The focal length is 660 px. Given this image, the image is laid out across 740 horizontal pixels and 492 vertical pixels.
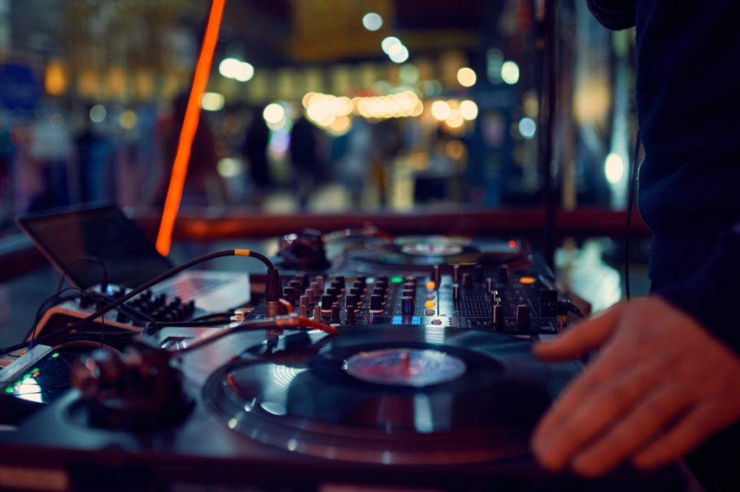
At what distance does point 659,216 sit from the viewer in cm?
75

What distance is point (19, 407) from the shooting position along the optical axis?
733mm

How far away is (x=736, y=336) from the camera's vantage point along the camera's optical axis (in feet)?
1.49

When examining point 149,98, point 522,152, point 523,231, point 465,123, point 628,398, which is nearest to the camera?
point 628,398

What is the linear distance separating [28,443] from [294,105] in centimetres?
1622

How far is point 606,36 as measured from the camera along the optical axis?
5746mm

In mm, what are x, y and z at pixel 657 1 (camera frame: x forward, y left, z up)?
(727, -318, 270)

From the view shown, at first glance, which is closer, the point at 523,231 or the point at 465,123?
the point at 523,231

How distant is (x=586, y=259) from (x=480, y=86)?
639 cm

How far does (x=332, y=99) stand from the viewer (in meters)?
15.7

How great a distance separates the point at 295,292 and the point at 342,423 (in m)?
0.47

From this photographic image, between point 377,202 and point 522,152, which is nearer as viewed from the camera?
point 522,152

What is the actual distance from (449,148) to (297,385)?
12.6 m

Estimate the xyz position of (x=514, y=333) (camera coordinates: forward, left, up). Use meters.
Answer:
(0.76, -0.17, -0.10)

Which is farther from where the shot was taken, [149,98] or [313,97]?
[313,97]

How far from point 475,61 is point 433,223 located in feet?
42.3

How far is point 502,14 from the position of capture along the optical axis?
342 inches

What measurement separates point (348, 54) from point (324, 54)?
283 millimetres

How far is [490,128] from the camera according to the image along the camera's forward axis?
26.9 ft

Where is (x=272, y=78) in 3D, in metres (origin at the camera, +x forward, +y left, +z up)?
(15.69, 2.34, 4.00)

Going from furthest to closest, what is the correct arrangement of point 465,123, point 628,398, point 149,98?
point 465,123 > point 149,98 > point 628,398

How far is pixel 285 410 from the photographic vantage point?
52cm

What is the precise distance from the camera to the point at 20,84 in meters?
5.04
